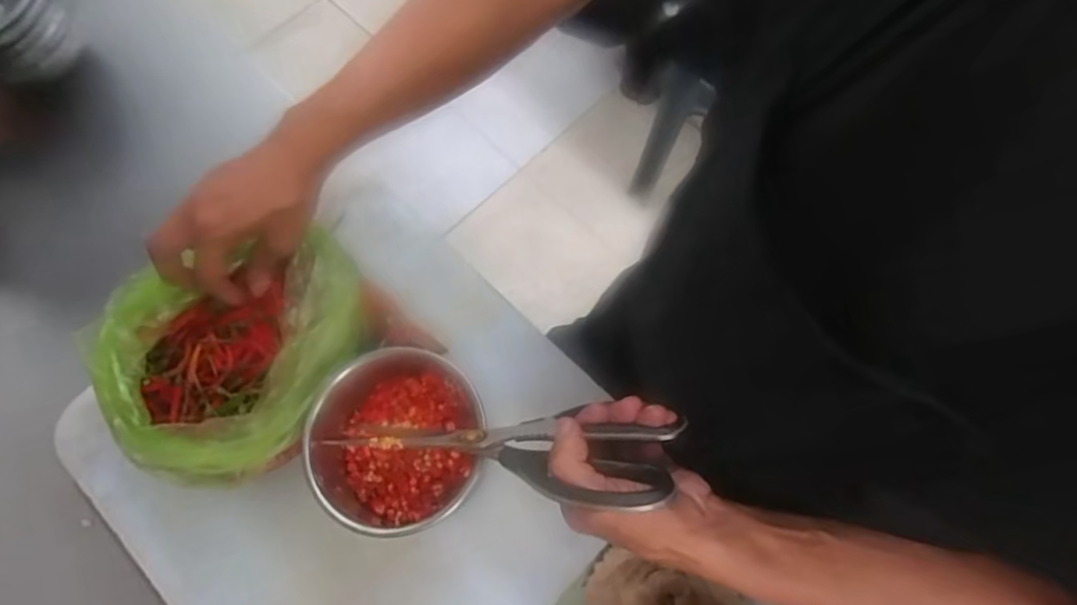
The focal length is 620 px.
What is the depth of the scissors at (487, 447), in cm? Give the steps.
Edge pixels: (347, 431), (673, 438)
Actual span parallel to the image plane ~ 21.2 cm
Apparent span = sqrt((673 - 347)**2 + (438 - 431)**2) = 326 px
Distance = focal length * actual span / apparent span = 620 * 21.2 / 326 = 40.3 cm
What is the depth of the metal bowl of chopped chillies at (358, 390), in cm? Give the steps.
Edge pixels: (394, 347), (394, 537)
Actual span parallel to the image plane ~ 14.2 cm
Apparent span = 537 - 347 = 190 px
Distance = focal length * actual span / apparent span = 620 * 14.2 / 190 = 46.3 cm
